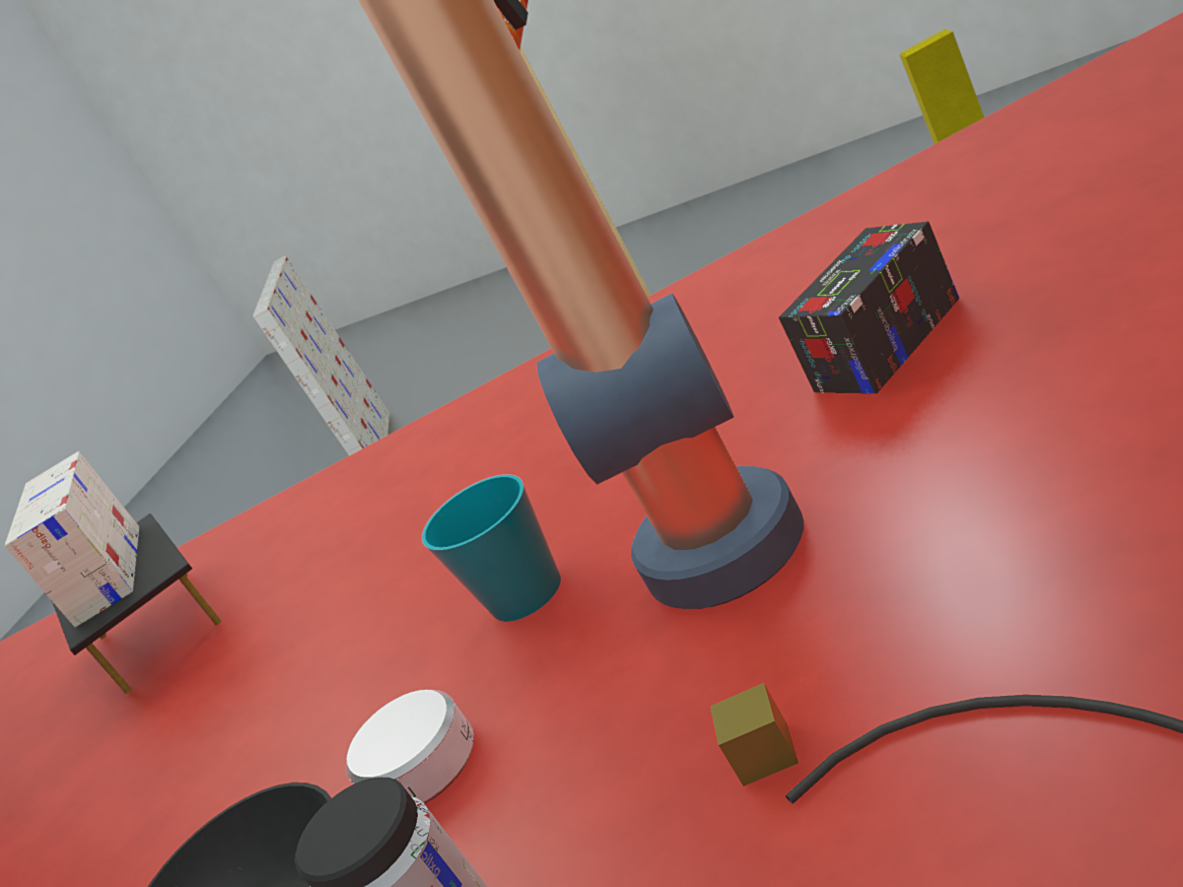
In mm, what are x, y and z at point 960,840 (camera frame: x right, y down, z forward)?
(177, 191, 606)

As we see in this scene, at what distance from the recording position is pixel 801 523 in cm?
87.5

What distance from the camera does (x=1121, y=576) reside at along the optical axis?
69.8 centimetres

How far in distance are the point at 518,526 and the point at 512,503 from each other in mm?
59

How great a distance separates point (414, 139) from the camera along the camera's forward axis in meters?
4.358

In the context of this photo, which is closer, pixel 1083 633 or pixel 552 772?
pixel 1083 633

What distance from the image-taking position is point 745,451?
1009 mm

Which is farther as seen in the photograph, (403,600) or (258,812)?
(403,600)

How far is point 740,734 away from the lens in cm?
68.8

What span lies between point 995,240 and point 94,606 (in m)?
0.885

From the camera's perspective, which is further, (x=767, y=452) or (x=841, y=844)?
(x=767, y=452)

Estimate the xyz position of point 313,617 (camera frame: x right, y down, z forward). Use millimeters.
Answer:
(-250, 157, 1135)

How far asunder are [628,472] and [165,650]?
2.011 ft

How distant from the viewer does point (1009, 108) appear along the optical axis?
133.7 centimetres

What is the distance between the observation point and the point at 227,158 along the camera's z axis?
463.9cm

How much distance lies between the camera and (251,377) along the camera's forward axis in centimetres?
497.2

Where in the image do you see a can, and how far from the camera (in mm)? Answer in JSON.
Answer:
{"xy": [413, 744], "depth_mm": 829}

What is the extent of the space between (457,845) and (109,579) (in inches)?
21.72
